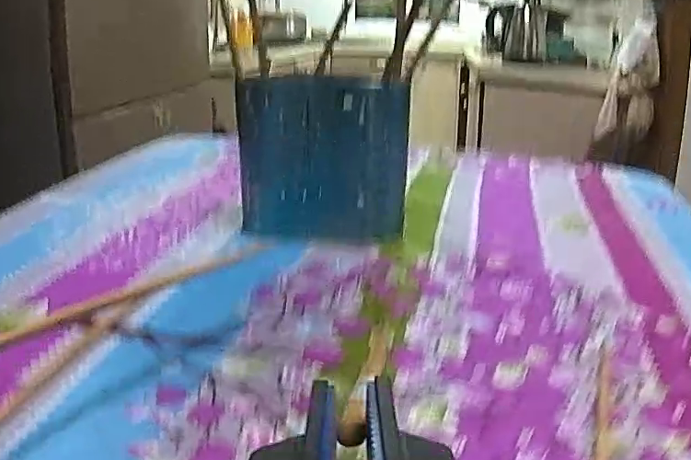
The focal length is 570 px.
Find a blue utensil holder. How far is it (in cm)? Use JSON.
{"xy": [326, 143], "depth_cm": 45.4}
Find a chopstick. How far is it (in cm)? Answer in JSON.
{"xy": [146, 288], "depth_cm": 41.4}
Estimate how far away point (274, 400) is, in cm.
29.7
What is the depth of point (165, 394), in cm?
29.9
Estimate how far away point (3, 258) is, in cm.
46.3
